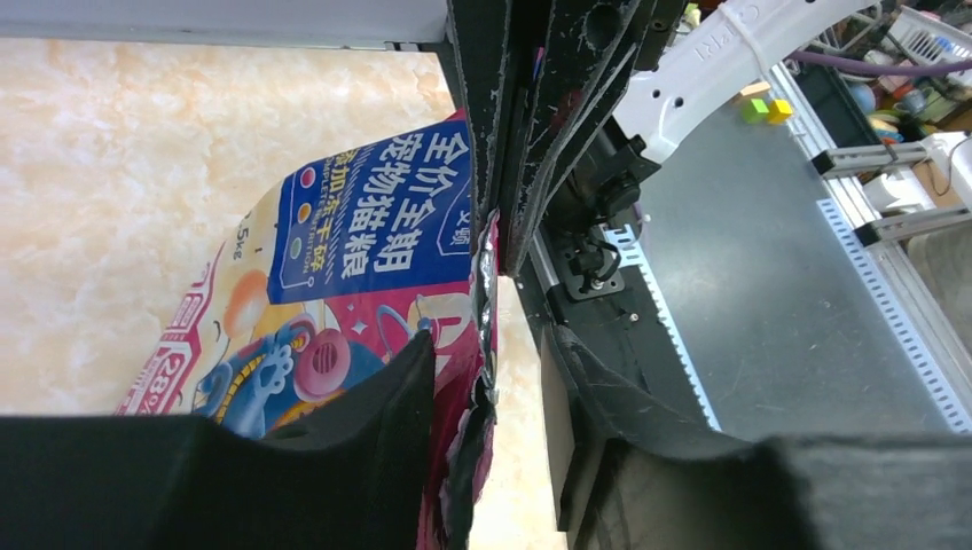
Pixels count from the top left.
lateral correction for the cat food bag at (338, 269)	Left.
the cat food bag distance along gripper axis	64 mm.
